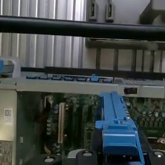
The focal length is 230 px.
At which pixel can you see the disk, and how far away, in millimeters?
[117,128], 126 millimeters

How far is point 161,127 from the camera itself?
0.484 meters

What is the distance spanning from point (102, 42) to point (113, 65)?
0.192 feet

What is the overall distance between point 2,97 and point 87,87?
0.432 ft

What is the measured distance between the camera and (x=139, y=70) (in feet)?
1.630

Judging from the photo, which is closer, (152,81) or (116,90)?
(116,90)

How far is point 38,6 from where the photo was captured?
0.507m

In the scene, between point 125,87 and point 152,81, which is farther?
point 152,81

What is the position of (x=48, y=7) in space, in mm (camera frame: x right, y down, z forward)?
(-74, -167, 505)

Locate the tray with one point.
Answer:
(158, 2)

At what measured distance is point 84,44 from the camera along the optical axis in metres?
0.504

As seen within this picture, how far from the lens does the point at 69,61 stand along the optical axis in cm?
51.1

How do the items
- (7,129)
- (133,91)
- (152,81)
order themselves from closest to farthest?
(133,91)
(7,129)
(152,81)

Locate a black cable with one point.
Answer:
(88, 29)

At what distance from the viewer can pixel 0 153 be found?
0.371 m

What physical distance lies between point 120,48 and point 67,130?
0.214m

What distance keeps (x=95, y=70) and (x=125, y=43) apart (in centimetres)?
8.8

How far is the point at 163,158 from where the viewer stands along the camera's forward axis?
104 millimetres

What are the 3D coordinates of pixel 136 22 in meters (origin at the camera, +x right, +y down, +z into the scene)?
(0.116, -0.128, 0.478)

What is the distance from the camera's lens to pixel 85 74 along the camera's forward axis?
0.496m
